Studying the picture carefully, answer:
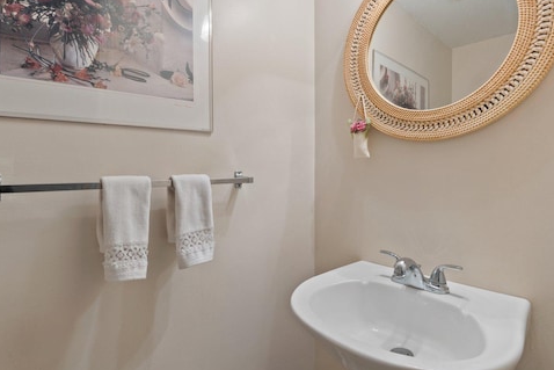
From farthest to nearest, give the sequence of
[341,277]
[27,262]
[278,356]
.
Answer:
1. [278,356]
2. [341,277]
3. [27,262]

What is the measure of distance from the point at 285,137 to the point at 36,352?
41.5 inches

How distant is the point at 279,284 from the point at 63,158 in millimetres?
942

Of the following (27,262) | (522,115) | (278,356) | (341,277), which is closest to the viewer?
(27,262)

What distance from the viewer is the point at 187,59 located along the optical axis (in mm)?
961

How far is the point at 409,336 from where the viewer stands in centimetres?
100

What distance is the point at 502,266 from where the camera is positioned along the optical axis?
945 mm

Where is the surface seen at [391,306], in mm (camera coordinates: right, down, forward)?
(385, 410, 1041)

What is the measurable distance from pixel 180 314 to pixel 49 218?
51cm

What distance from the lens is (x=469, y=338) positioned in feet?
2.80

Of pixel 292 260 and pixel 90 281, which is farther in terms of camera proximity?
pixel 292 260

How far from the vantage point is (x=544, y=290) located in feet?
2.90

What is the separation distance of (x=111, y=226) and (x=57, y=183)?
176mm

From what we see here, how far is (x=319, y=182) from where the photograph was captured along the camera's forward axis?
4.62ft

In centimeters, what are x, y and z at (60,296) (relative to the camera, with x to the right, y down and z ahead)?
(-58, 30, 78)

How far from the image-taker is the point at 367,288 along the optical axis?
108cm

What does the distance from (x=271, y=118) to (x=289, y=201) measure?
37cm

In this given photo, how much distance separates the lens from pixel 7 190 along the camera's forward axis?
0.65 metres

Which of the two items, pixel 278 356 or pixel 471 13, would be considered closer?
pixel 471 13

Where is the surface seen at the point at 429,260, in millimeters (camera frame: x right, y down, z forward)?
(542, 265, 1091)

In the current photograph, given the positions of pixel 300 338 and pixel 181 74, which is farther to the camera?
pixel 300 338

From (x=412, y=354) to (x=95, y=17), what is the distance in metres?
1.38

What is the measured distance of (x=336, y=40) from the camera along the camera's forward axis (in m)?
1.29
